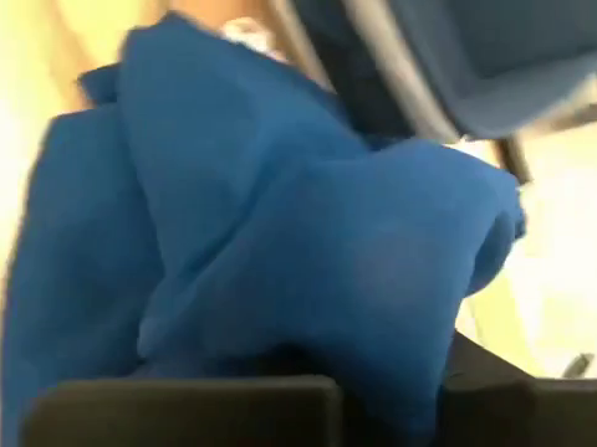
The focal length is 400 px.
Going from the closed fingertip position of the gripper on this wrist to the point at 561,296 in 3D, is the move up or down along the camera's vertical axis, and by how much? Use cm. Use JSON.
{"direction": "down", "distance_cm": 6.2}

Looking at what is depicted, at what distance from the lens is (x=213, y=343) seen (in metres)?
0.079

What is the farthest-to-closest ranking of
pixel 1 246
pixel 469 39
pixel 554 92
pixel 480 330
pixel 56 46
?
pixel 469 39 → pixel 480 330 → pixel 554 92 → pixel 56 46 → pixel 1 246

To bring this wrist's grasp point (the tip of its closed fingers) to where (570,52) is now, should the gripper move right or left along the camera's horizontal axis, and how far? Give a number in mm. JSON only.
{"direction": "right", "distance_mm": 242}

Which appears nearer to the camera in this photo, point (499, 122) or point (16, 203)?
point (16, 203)

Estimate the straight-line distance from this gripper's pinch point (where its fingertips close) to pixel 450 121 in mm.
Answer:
146

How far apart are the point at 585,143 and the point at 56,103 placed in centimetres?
300.5

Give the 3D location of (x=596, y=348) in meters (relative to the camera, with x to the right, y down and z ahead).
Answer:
(0.311, 0.131, 0.391)

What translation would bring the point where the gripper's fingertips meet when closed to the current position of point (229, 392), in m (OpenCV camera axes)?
(-0.026, -0.004, -0.073)

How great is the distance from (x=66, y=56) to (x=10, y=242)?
0.355 ft

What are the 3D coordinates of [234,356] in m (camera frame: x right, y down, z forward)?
(-0.012, 0.025, 0.077)

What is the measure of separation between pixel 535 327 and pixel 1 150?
0.486 meters

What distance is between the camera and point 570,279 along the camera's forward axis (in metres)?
0.410

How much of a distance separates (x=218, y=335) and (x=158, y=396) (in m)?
0.044

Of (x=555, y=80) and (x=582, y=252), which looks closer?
(x=555, y=80)

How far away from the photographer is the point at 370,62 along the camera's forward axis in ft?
0.768

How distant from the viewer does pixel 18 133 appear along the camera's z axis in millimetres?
222

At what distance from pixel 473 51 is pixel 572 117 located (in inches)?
99.41

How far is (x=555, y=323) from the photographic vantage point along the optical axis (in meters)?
0.422

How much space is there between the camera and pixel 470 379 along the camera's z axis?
5.4 centimetres

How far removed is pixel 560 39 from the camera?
0.365m

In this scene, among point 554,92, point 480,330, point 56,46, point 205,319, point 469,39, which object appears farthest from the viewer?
point 469,39

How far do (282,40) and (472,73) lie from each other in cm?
23.7

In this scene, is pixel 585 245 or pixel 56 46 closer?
pixel 56 46

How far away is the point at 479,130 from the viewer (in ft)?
0.719

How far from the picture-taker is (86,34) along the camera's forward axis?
245 mm

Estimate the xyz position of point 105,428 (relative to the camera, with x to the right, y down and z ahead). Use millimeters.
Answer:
(-17, 18, 36)
